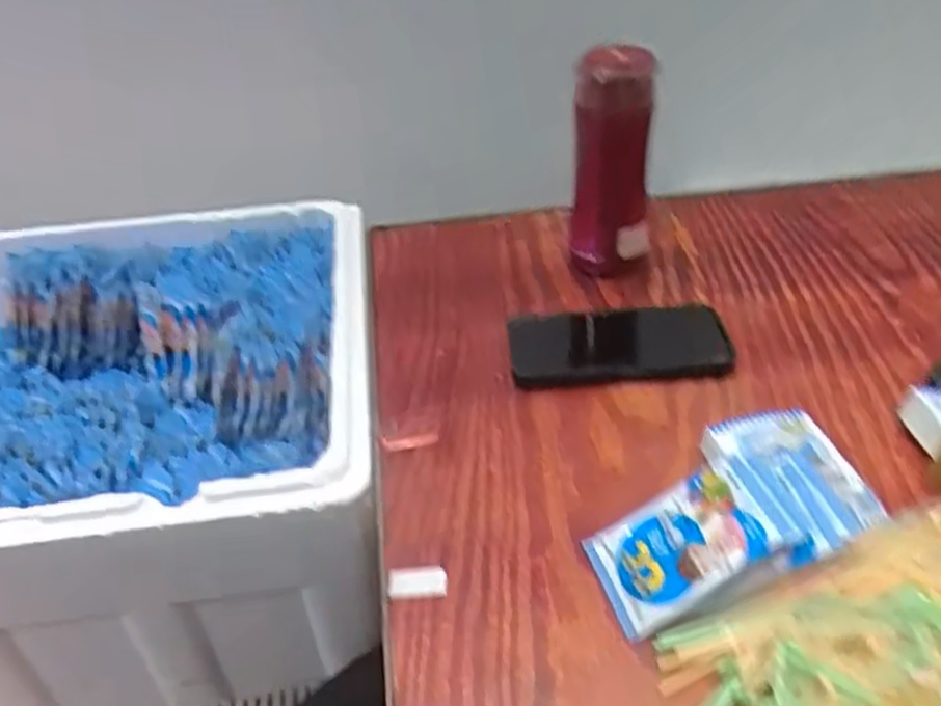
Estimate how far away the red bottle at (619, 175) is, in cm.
66.8
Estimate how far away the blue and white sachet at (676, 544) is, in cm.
44.2
